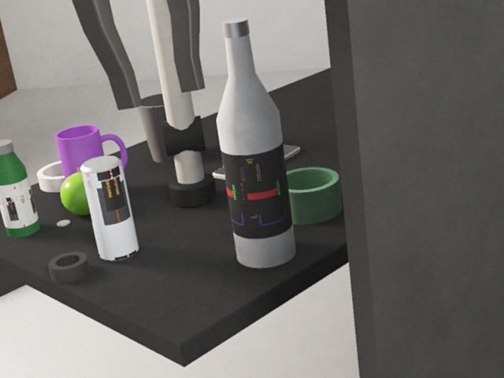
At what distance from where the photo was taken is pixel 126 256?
1.072m

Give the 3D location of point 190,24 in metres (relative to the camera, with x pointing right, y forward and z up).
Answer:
(-0.050, 0.659, 0.134)

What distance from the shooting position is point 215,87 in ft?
14.883

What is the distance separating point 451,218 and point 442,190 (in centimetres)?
3.2

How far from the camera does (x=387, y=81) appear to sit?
1.887 feet

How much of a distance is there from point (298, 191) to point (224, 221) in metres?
0.125

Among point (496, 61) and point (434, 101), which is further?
point (496, 61)

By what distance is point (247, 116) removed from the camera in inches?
36.87

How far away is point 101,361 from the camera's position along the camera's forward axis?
82.08 inches

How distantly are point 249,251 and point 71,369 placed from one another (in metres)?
1.222

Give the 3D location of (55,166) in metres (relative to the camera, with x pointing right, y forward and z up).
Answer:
(-0.344, 1.416, 0.039)

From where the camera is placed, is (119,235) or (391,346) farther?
(119,235)

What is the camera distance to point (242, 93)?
36.91 inches

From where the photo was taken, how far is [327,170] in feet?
3.784

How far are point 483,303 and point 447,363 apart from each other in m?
0.068

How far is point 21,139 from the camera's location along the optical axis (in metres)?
4.069

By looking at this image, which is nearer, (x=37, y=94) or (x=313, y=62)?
(x=313, y=62)

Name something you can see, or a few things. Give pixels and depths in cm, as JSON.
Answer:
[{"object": "can", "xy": [109, 208], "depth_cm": 104.3}, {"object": "bottle", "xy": [16, 194], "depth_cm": 117.1}]
